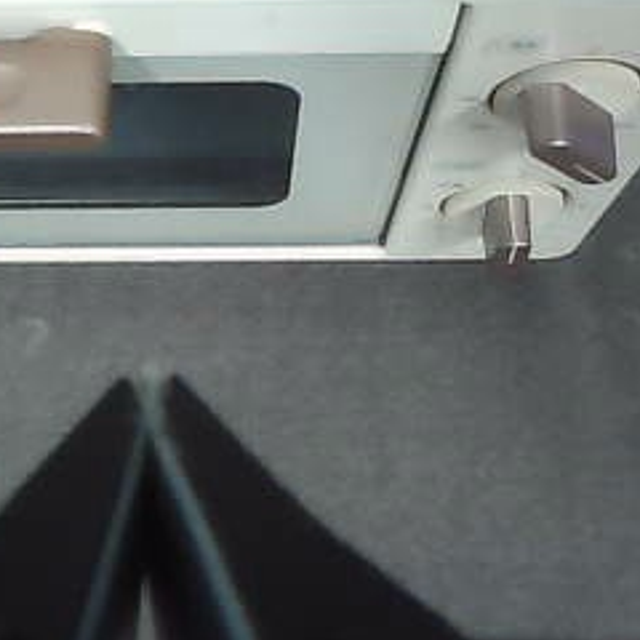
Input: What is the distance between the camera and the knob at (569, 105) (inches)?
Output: about 11.5 in
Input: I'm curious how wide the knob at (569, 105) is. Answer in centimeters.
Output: about 3.2 cm
